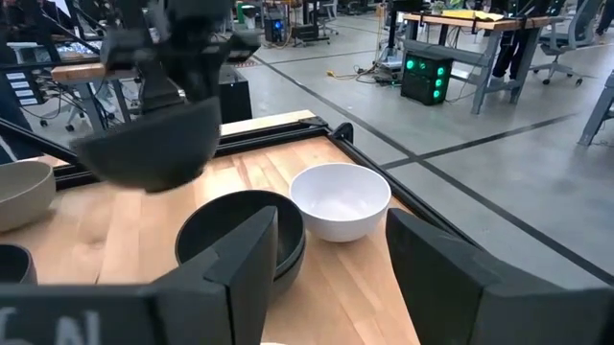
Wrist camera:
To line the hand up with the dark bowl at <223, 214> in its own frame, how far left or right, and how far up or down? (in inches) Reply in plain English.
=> Go 4.9 inches to the left and 5.8 inches down.
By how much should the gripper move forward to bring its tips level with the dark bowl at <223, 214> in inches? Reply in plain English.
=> Estimated 11.0 inches.
